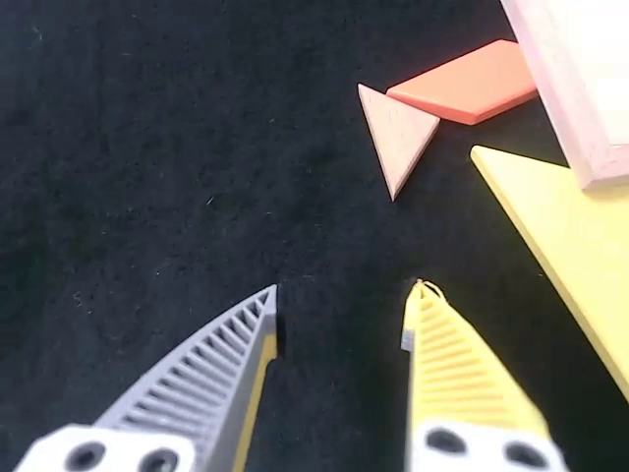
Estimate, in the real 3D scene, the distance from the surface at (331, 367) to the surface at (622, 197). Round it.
About 11cm.
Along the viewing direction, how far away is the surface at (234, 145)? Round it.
About 18cm.
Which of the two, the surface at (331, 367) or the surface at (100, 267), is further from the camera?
The surface at (100, 267).
